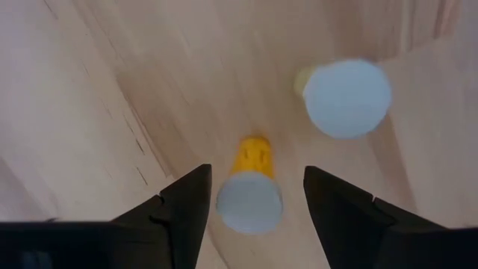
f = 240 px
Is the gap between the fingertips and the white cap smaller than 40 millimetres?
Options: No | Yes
Yes
